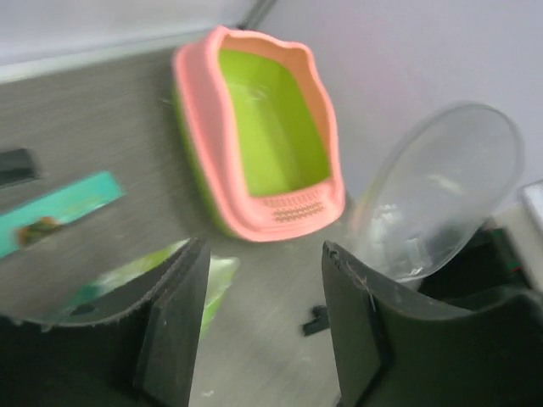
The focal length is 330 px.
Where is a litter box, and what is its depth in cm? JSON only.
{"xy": [257, 118], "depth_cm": 69.7}
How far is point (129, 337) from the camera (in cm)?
6.5
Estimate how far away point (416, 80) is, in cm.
64.1
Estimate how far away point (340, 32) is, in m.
0.681
